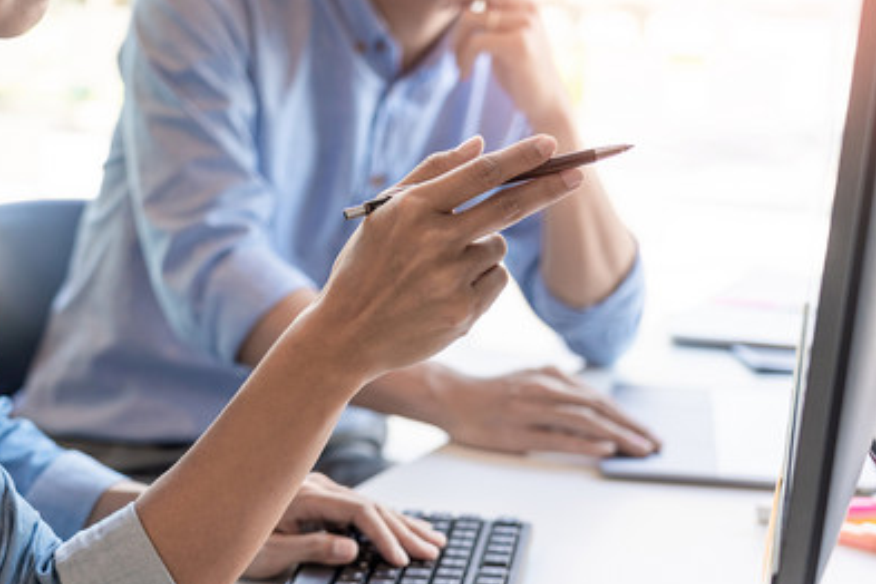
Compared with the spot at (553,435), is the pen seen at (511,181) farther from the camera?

no

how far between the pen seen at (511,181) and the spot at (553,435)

17 inches

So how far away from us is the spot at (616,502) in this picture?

52 inches

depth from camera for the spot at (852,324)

37 inches

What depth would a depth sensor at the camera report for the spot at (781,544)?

38 inches

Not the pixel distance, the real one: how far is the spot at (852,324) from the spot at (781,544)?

4 inches

